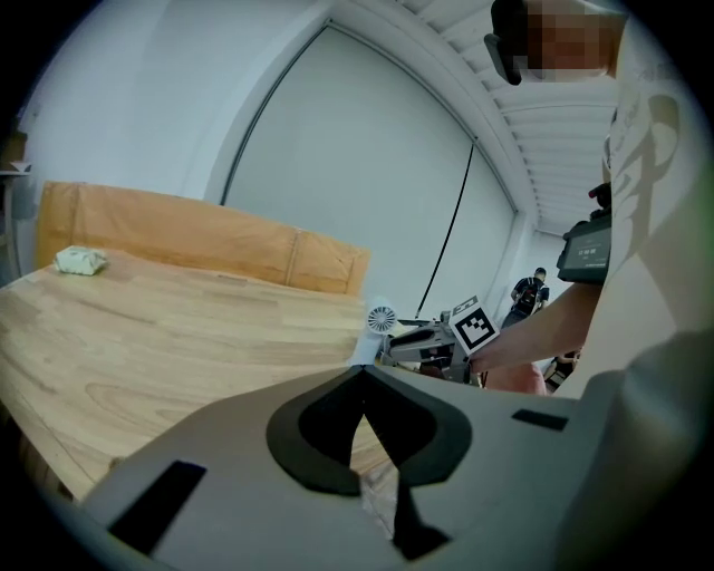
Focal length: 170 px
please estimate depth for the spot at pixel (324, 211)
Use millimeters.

The spot at pixel (324, 211) sits about 974 mm away.

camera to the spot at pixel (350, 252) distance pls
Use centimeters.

I'd estimate 88.6 cm.

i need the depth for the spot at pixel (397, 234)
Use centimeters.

Somewhere near 126.5 cm.

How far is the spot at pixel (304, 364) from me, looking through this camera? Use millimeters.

321 mm.

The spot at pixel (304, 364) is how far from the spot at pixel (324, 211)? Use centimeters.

90.2 cm

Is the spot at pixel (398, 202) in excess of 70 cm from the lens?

Yes.

